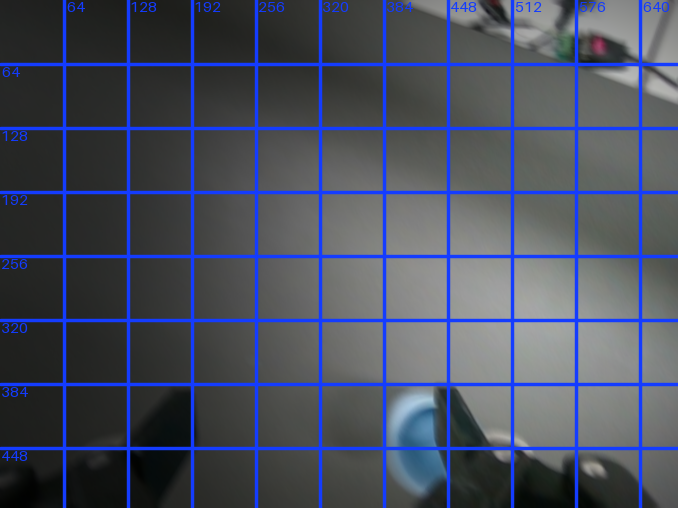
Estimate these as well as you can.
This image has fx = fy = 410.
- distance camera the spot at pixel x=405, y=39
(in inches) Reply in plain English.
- The z-distance from the camera to the spot at pixel x=405, y=39 is 19.7 in.
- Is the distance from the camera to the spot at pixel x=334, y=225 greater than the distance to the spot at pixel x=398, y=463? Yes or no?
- Yes.
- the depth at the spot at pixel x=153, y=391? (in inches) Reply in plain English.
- The spot at pixel x=153, y=391 has a depth from the camera of 18.2 in.
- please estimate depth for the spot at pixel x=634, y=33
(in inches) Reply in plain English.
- The camera's distance to the spot at pixel x=634, y=33 comes out to 21.2 in.
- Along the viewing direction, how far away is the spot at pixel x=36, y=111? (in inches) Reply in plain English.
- From the lens, the spot at pixel x=36, y=111 is about 19.8 in away.
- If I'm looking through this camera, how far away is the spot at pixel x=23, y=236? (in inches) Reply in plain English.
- The spot at pixel x=23, y=236 lies at roughly 19.2 in from the camera.
